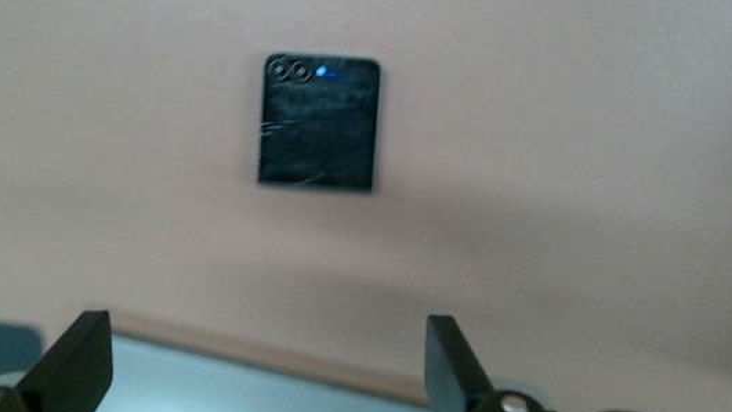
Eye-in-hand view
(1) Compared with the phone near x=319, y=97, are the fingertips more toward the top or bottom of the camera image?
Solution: The fingertips are nearer the bottom of the camera image than the phone near x=319, y=97.
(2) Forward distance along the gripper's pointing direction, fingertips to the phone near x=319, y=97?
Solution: In the gripper's forward direction, the gap from the tips to the phone near x=319, y=97 measures 6.9 inches.
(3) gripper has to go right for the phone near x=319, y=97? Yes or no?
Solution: yes
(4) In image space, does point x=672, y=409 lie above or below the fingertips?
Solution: In the photo, point x=672, y=409 is below the fingertips.
